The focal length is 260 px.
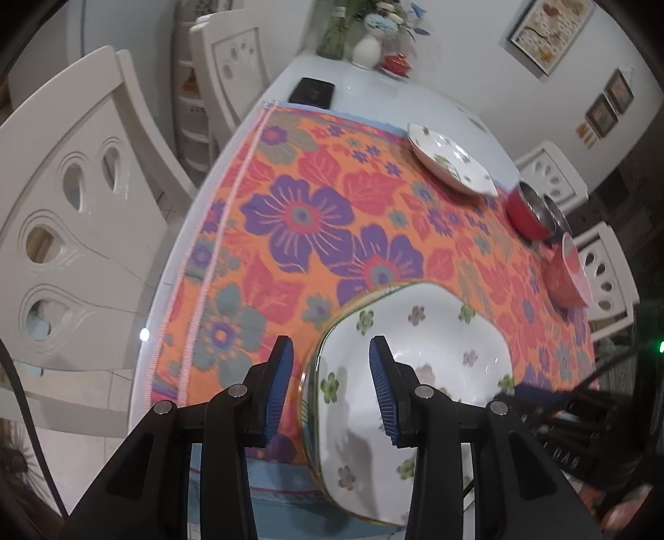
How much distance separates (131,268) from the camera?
0.233 metres

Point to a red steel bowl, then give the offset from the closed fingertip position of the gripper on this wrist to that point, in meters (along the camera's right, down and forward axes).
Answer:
[527,216], offset (0.345, -0.141, 0.204)

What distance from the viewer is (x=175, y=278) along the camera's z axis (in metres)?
0.185

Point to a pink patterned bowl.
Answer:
(570, 274)

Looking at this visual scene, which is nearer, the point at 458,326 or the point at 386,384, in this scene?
the point at 386,384

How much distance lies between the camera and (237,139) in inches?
11.45

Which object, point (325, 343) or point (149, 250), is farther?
point (149, 250)

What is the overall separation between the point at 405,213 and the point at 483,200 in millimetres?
218

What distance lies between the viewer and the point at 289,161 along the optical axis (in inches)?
10.98

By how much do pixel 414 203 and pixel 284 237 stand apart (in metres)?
0.180

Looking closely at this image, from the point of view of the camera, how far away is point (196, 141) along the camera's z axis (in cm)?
87.0

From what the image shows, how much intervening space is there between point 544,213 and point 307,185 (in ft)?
1.557

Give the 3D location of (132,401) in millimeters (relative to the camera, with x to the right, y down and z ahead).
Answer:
(-150, 94, 133)

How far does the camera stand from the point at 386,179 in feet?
1.034

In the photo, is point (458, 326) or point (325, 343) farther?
point (458, 326)

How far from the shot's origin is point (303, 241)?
230 mm

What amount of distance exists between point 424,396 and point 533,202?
0.529 metres

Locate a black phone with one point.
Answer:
(311, 92)

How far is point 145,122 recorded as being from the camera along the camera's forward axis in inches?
8.50

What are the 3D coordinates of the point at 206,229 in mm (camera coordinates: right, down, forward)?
(-111, -43, 208)
